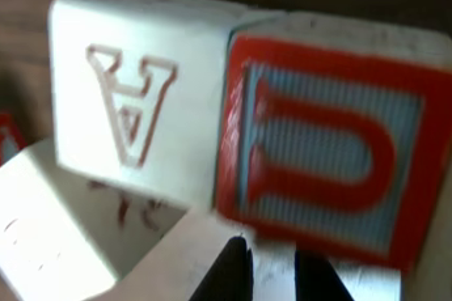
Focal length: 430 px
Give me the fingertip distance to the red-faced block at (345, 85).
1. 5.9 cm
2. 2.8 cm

1

